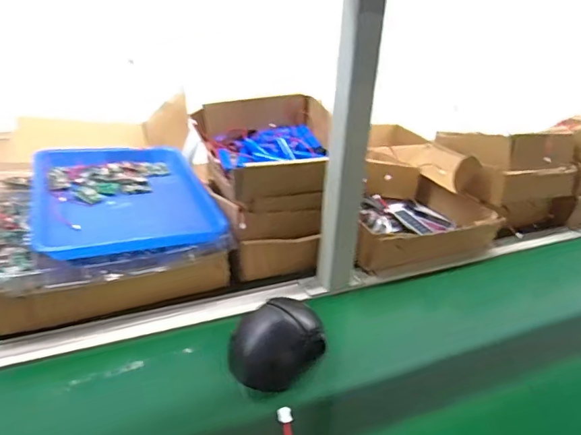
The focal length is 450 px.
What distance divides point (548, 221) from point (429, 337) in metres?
0.39

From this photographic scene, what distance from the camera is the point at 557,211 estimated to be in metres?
0.90

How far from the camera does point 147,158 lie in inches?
34.36

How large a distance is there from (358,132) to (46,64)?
2.01 m

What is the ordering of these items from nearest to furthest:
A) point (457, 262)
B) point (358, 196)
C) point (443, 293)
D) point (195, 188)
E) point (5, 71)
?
point (358, 196) → point (195, 188) → point (457, 262) → point (443, 293) → point (5, 71)

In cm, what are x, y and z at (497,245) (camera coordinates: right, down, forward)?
(39.4, 5.3, 84.8)

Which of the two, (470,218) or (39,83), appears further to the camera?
(39,83)

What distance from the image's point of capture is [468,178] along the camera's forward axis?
2.833 feet

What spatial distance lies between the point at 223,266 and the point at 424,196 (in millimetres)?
516

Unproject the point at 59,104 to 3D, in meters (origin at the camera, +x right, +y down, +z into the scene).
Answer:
(-1.105, -0.540, 2.135)

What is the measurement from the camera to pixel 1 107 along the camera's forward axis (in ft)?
6.77

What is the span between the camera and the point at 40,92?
2.10 metres

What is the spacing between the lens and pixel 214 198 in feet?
2.36

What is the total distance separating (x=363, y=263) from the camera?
730 mm

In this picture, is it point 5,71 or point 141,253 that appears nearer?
point 141,253

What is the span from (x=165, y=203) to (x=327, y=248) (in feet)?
0.88

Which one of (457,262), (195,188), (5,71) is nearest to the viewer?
(195,188)

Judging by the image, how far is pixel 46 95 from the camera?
2.12 meters

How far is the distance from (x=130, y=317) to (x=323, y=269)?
0.991 feet

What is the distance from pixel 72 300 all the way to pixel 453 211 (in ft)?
2.36

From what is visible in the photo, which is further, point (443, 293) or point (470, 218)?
point (443, 293)

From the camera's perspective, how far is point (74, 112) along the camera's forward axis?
216.5 cm

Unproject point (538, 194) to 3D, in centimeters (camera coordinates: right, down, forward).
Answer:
(49.2, -4.5, 88.6)
